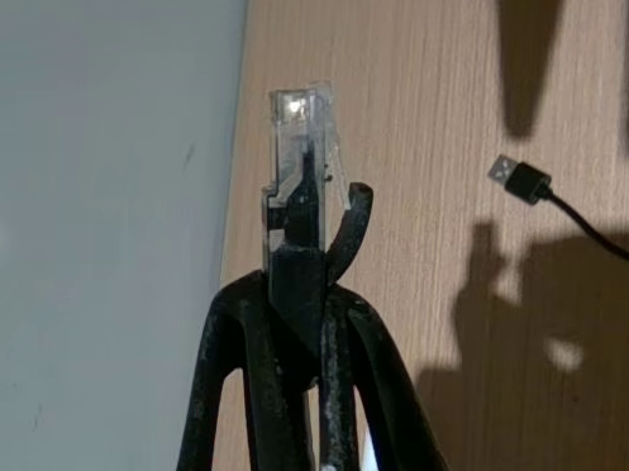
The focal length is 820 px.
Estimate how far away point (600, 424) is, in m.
0.34
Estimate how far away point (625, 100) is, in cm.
33.4
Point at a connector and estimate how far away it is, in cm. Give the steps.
Location: (525, 182)
Edge pixels: (491, 165), (546, 193)
Apparent size = √((546 - 491)² + (193 - 165)²) = 62 px
True size ≈ 2.8 cm
Depth = focal length · true size / apparent size = 820 · 2.8 / 62 = 37.0 cm
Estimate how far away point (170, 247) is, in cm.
48.5
